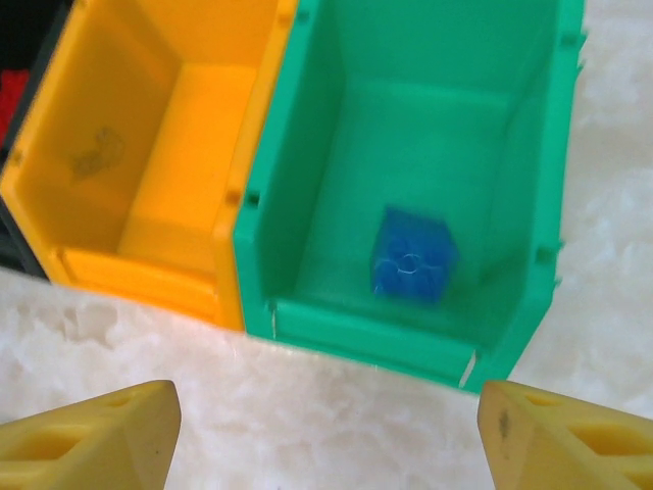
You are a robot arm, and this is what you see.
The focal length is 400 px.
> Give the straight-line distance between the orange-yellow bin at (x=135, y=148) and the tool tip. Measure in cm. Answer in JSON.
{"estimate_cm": 22.4}
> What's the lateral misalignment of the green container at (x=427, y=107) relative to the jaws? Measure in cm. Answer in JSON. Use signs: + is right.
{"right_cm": 6.1}
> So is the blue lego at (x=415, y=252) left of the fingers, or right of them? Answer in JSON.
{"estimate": "right"}
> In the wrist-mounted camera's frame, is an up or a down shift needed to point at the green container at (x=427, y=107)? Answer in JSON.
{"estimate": "up"}
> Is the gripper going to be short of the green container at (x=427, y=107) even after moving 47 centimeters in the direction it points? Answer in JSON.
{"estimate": false}
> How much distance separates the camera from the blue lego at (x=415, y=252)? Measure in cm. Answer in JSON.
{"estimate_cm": 19.8}
